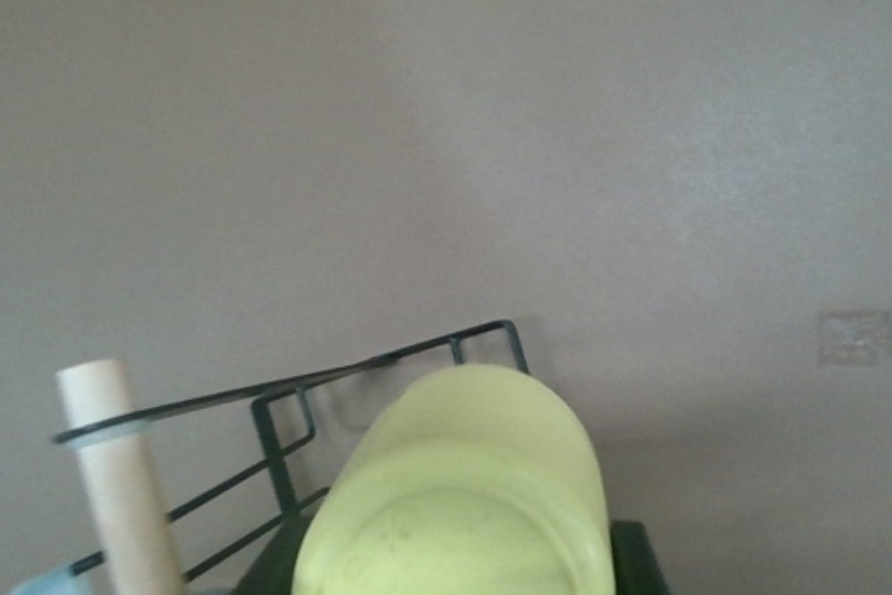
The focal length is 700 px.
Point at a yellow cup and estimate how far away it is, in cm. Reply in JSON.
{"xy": [452, 586], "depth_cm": 12.4}
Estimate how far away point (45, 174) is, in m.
0.37
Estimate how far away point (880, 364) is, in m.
0.28
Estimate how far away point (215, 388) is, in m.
0.34
